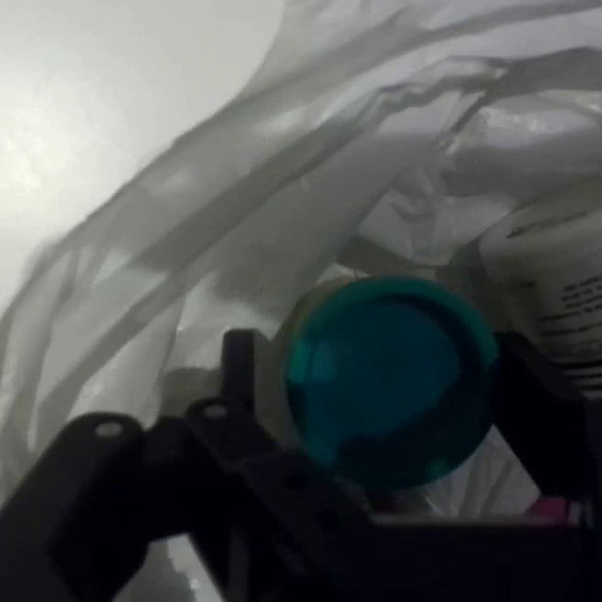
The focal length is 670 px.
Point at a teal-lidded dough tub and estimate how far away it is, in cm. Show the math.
Position in the image: (390, 387)
Endpoints: (375, 492), (390, 276)
Size in the image = √((390 - 375)² + (492 - 276)²) = 217 px
Actual size ≈ 5.0 cm
Depth = focal length · actual size / size in the image = 670 · 5.0 / 217 = 15.4 cm
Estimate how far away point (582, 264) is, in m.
0.162
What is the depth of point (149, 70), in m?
0.196
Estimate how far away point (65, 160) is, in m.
0.199
